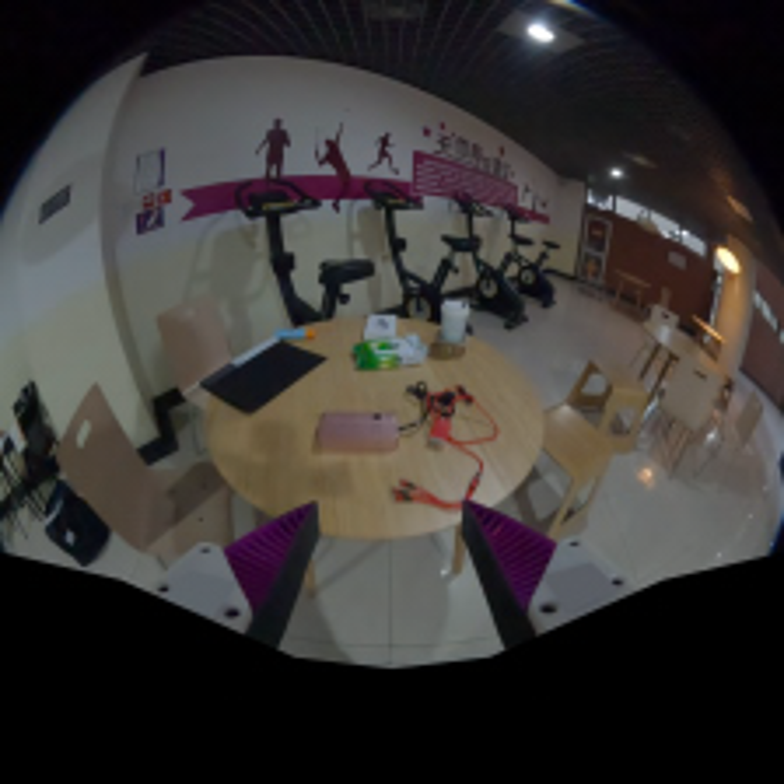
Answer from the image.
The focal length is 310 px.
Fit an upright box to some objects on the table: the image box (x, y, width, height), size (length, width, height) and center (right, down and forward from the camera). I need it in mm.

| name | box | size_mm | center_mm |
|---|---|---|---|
| pink rectangular box | [315, 413, 84, 39] | [159, 66, 34] | [-72, 88, 618] |

